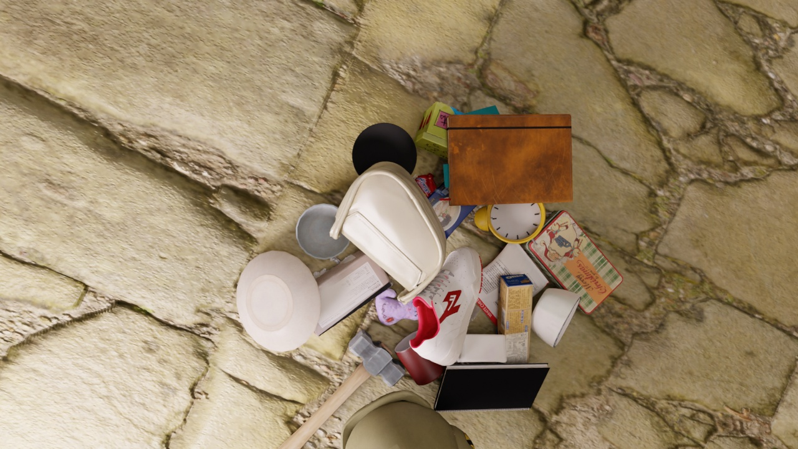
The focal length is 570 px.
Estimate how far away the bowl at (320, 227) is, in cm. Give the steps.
Endpoints: (322, 203), (322, 260)
Real size: about 10.9 cm
Apparent size = 260 - 203 = 57 px
Depth = focal length * real size / apparent size = 570 * 10.9 / 57 = 109.0 cm
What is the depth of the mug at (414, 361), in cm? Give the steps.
Endpoints: (402, 339), (435, 380)
Real size: about 10.4 cm
Apparent size = sqrt((435 - 402)^2 + (380 - 339)^2) = 53 px
Depth = focal length * real size / apparent size = 570 * 10.4 / 53 = 111.8 cm
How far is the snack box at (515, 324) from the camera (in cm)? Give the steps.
Endpoints: (516, 274), (513, 364)
Real size: about 17.8 cm
Apparent size = sqrt((516 - 513)^2 + (364 - 274)^2) = 90 px
Depth = focal length * real size / apparent size = 570 * 17.8 / 90 = 112.7 cm
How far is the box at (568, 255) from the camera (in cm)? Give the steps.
Endpoints: (543, 226), (606, 297)
Real size: about 19.6 cm
Apparent size = sqrt((606 - 543)^2 + (297 - 226)^2) = 95 px
Depth = focal length * real size / apparent size = 570 * 19.6 / 95 = 117.6 cm
